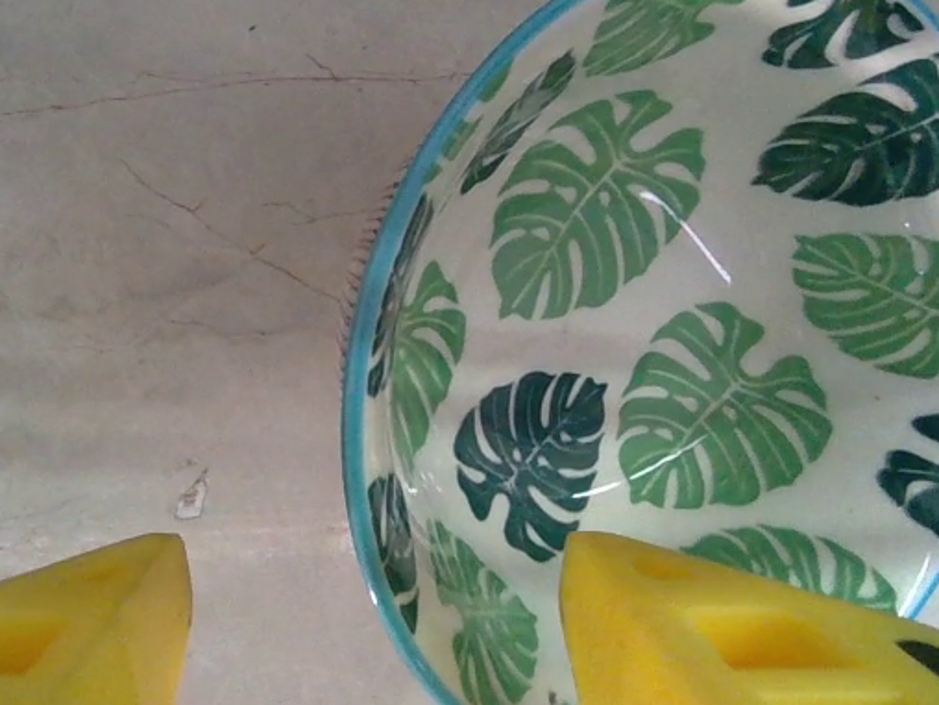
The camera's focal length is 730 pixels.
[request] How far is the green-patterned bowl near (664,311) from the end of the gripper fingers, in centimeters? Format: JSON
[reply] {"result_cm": 8.1}
